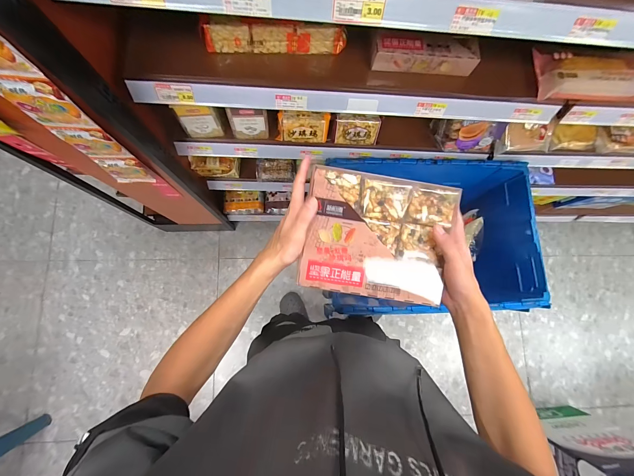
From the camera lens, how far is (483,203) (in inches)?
36.72

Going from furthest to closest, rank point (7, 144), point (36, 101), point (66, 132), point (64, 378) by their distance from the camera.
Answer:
point (64, 378)
point (7, 144)
point (66, 132)
point (36, 101)

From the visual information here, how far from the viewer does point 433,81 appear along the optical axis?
614mm

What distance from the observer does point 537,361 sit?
1550mm

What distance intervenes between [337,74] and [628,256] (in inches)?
83.51

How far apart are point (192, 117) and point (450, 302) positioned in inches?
26.39

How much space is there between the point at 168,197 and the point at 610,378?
8.157ft

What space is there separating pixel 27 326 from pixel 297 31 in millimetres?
1764

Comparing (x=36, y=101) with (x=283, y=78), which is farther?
(x=283, y=78)

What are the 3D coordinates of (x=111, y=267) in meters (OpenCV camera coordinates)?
(-1.052, 0.151, 1.434)

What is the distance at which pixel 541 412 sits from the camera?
1.436 m

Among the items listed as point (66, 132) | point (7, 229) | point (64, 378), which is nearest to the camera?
point (66, 132)

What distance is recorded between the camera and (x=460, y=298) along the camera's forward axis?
0.388m

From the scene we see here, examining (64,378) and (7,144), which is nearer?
(7,144)

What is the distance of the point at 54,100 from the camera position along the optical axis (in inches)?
16.37

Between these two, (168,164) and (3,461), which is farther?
(3,461)

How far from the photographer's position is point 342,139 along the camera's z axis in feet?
2.468

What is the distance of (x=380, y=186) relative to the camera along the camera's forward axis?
1.286 ft

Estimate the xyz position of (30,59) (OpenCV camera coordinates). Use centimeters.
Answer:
(-36.6, -22.9, 35.8)

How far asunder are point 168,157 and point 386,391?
2.352 feet

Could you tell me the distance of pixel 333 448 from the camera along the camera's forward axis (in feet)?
0.680

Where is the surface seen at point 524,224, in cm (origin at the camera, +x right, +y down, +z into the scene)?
(60.2, -4.0, 81.3)

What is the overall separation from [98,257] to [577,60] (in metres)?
1.917
